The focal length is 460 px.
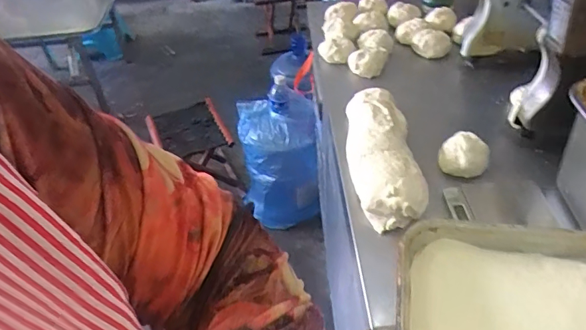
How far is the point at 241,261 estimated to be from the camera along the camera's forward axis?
0.287 meters

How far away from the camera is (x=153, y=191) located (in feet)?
0.837

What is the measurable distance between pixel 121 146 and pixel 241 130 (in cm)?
121.5

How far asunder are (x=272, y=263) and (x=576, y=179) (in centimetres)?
49.6

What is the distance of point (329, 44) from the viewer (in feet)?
3.134

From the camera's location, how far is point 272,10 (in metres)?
2.463

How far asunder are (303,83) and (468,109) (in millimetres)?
945

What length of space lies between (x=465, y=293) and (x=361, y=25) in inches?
28.38

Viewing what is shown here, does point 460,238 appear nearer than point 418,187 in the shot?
Yes

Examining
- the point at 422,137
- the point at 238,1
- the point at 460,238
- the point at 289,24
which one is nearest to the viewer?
the point at 460,238

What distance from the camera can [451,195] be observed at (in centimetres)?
64.0

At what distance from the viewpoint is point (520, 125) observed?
71.4 centimetres

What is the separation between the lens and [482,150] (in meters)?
0.664

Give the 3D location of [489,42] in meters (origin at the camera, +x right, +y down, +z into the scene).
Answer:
(0.365, -0.228, 0.861)

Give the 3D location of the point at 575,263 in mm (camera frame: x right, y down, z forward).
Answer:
(261, 91, 427)

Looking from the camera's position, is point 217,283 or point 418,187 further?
point 418,187

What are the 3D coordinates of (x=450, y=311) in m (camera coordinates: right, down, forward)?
(0.137, 0.127, 0.403)

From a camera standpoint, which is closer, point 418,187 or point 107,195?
point 107,195

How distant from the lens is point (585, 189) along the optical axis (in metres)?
0.599

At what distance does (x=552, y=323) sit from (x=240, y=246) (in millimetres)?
274

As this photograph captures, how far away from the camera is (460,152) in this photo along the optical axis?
67.5 cm

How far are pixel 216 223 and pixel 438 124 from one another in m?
0.689

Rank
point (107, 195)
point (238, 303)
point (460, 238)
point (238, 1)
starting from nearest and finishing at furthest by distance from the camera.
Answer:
point (107, 195) < point (238, 303) < point (460, 238) < point (238, 1)
